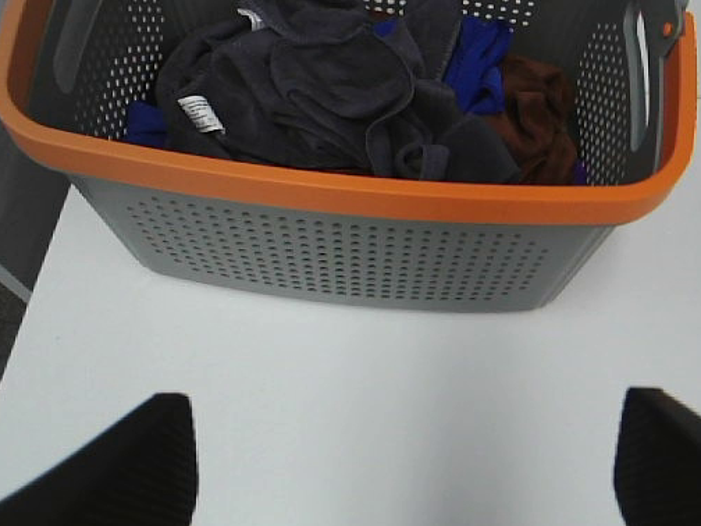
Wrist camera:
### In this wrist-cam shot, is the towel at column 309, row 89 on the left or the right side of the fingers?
left

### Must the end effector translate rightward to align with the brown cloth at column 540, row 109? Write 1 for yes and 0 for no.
1

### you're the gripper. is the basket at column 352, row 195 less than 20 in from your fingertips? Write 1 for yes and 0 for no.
1

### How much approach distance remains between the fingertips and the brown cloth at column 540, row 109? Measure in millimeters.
about 412 mm

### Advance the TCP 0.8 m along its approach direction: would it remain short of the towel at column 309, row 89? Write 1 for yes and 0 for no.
0

